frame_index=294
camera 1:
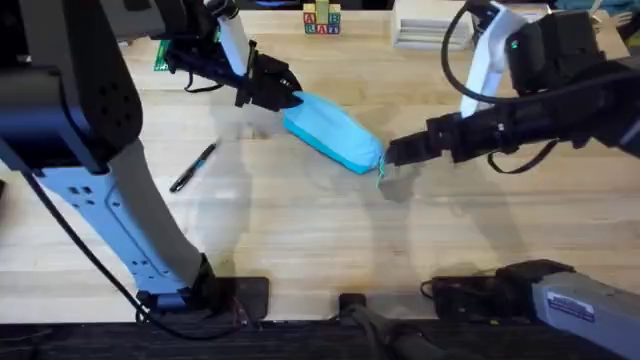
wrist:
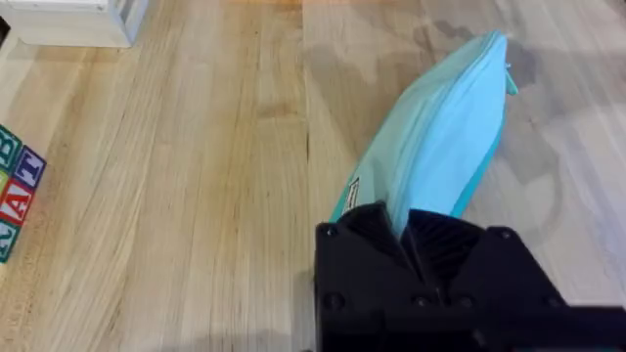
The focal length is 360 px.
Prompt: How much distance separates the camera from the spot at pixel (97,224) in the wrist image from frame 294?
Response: 11.2 in

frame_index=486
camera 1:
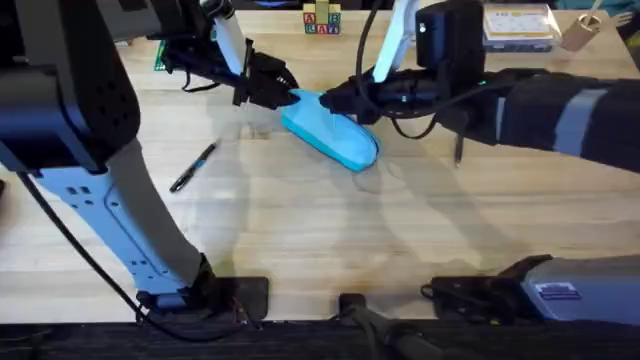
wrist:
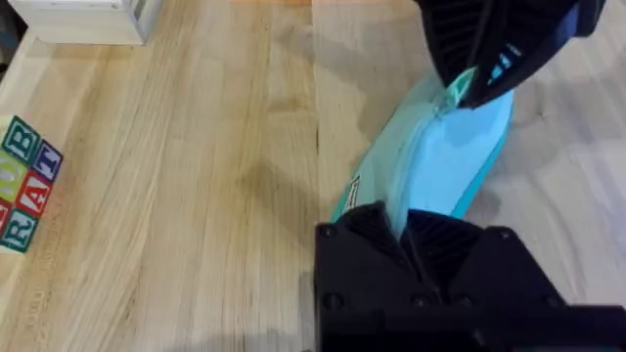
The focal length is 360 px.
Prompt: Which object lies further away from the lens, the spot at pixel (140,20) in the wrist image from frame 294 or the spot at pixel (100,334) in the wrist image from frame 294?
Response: The spot at pixel (140,20) in the wrist image from frame 294

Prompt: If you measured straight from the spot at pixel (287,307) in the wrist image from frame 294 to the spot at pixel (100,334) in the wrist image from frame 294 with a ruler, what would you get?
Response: 5.2 in

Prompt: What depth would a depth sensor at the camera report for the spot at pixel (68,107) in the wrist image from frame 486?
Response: 13.6 in

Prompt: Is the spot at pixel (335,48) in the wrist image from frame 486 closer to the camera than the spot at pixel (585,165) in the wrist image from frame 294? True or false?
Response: False

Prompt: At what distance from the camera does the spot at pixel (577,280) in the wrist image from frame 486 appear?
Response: 10.4 in

